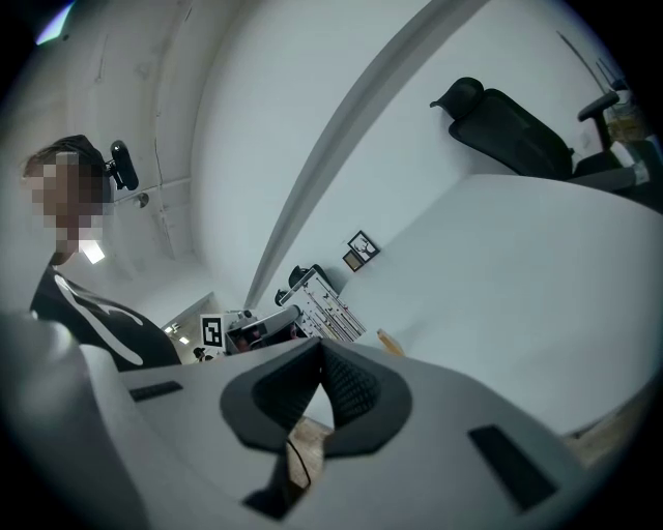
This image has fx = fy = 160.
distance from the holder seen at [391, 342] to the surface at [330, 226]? roughly 39.8 inches
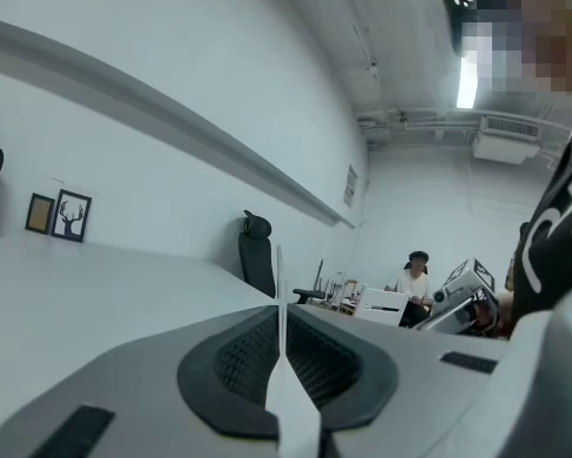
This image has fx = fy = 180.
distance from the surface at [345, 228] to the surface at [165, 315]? roughly 101.7 inches
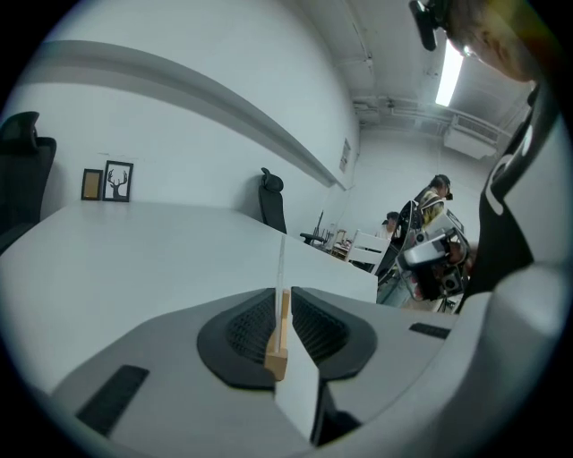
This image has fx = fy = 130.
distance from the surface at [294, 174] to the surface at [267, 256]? roughly 48.5 inches
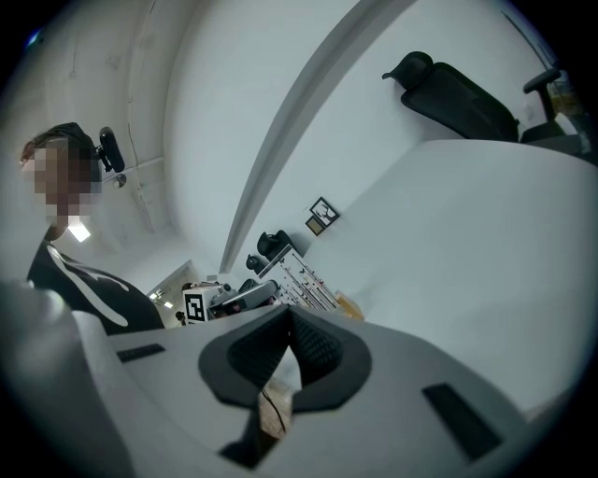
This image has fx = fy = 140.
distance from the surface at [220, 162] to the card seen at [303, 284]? roughly 51.6 inches
